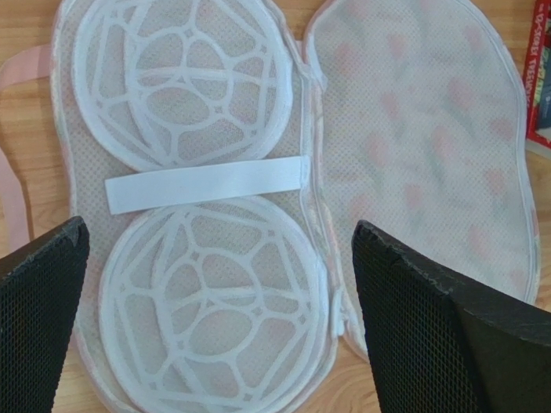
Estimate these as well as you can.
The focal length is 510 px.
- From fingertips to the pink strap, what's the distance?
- 24.5 cm
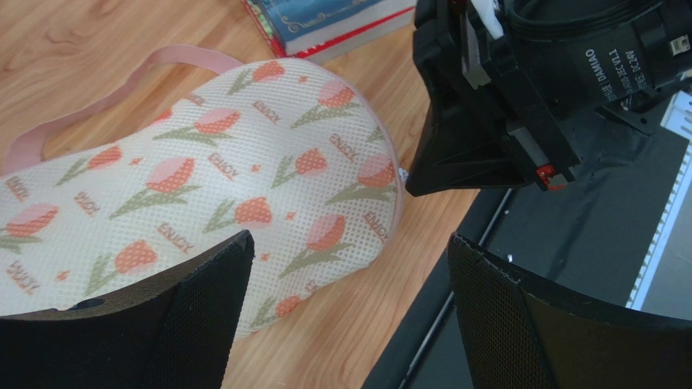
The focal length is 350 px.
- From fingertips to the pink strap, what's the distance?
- 28.2 cm
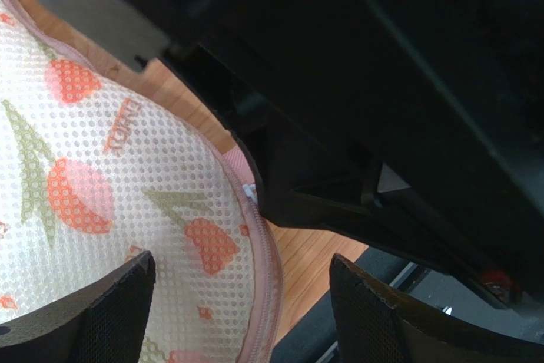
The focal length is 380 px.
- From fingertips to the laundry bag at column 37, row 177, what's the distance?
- 8.3 cm
